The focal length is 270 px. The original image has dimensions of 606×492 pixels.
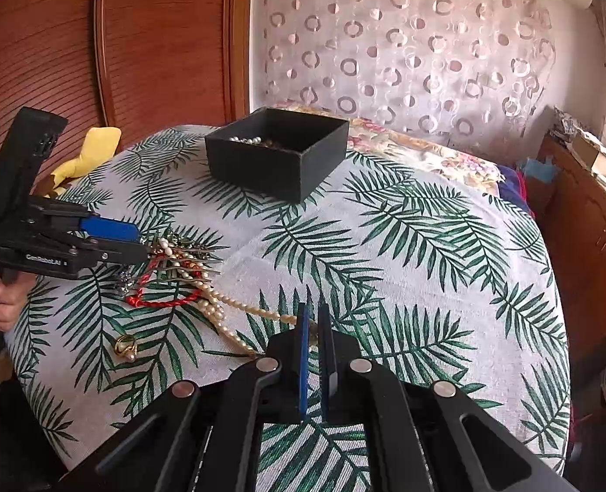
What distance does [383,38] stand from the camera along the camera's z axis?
1.442 meters

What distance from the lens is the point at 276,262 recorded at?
0.215 metres

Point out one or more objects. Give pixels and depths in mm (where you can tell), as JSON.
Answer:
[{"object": "patterned curtain", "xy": [402, 40], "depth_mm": 1396}, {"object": "yellow cloth", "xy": [90, 151]}, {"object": "pearl necklace", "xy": [249, 308]}, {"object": "gold ring", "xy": [125, 347]}]

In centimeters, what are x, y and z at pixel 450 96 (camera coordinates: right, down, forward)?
(106.1, -109.5, 151.7)

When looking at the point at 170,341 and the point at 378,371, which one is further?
the point at 170,341

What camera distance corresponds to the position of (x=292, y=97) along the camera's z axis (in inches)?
80.88

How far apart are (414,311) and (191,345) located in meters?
0.158

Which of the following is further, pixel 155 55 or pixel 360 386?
pixel 155 55

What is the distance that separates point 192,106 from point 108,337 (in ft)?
4.026

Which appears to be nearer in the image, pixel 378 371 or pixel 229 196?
pixel 378 371

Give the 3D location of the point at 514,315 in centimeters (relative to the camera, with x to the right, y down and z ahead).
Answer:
(17.8, 5.9, 16.8)

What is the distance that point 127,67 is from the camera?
0.661 metres

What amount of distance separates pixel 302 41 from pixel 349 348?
2.306 meters

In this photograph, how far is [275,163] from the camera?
251 millimetres

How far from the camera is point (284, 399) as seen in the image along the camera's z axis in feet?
0.234

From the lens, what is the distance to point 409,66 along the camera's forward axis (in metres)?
1.512

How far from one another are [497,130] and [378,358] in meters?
2.116

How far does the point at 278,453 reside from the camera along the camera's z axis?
0.368 feet
